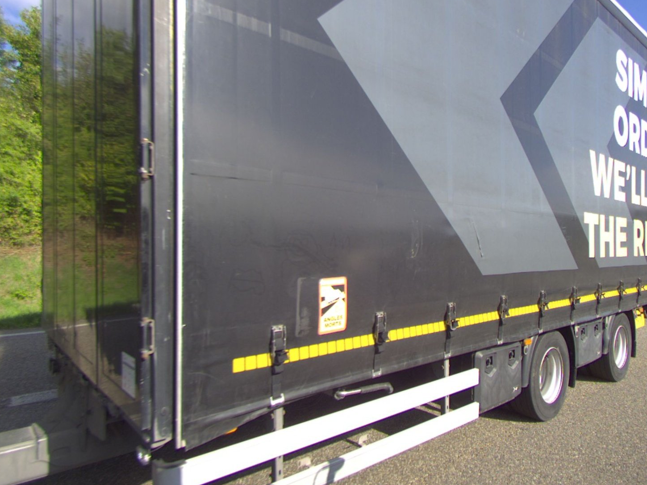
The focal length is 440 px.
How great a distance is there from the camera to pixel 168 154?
1535mm

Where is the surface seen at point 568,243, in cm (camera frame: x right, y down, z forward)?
(207, 1, 368)

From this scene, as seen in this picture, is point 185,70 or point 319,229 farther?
point 319,229

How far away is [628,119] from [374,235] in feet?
13.4

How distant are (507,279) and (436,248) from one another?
900 millimetres

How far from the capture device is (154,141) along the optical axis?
5.10 ft

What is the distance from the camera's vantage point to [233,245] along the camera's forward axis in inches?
67.2

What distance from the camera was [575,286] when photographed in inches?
144

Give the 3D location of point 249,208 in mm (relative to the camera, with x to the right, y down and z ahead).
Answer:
(-308, -138, 1868)

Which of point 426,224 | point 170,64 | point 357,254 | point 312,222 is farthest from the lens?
point 426,224

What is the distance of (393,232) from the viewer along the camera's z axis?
7.41 feet

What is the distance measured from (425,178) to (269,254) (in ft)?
3.69

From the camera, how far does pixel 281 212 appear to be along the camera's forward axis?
1786 mm

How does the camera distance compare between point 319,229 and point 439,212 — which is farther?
point 439,212

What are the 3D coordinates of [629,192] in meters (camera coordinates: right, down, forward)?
(3.31, -0.53, 4.68)

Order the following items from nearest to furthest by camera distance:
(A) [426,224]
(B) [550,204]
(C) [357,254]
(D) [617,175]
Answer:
(C) [357,254], (A) [426,224], (B) [550,204], (D) [617,175]

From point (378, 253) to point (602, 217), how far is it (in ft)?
10.2

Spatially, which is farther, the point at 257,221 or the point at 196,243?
the point at 257,221

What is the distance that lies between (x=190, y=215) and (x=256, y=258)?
306 millimetres

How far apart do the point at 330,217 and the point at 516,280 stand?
5.71 ft

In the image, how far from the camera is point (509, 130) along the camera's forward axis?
9.97ft

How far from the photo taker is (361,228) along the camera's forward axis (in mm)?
2192

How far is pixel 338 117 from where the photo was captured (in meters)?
2.03
